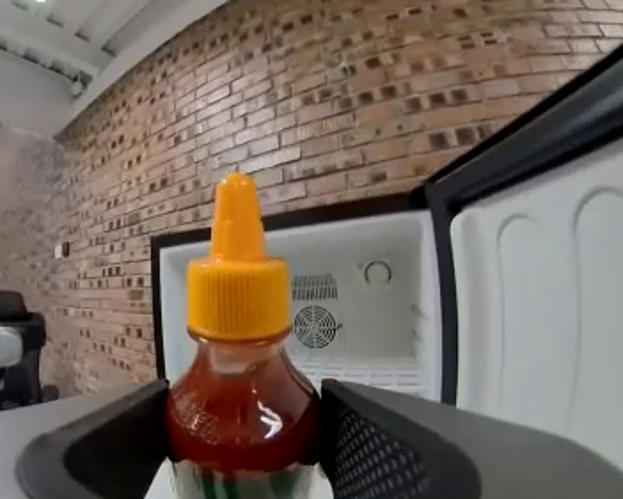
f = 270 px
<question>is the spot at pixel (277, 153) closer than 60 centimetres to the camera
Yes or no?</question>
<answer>No</answer>
